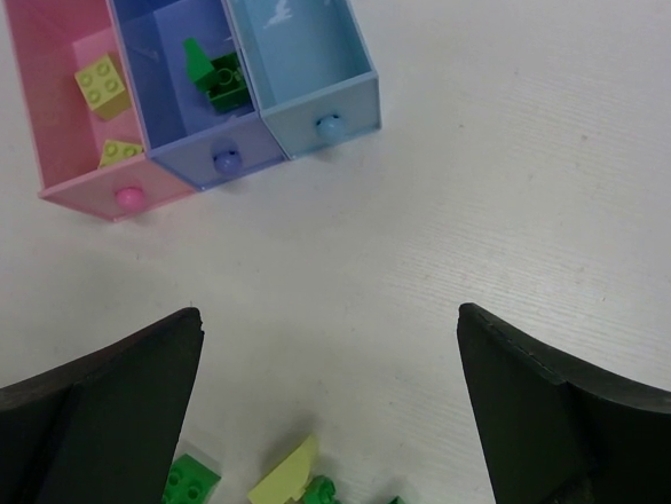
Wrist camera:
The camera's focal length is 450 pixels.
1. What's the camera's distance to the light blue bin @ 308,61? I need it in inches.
13.7 inches
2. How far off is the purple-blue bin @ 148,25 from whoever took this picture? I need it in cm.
35.1 centimeters
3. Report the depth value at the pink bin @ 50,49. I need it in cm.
34.5 centimeters
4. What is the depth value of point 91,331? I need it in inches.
13.5 inches
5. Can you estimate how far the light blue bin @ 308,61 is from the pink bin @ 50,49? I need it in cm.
19.5 centimeters
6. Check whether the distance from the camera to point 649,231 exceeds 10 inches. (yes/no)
Yes
